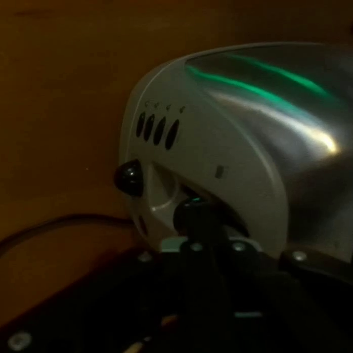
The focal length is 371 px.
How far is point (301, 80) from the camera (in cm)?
17.6
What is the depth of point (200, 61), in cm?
24.7
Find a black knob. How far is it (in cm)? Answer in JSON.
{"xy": [129, 178], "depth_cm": 24.5}
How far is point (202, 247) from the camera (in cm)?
12.7
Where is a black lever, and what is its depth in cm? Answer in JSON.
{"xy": [184, 214], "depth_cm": 15.8}
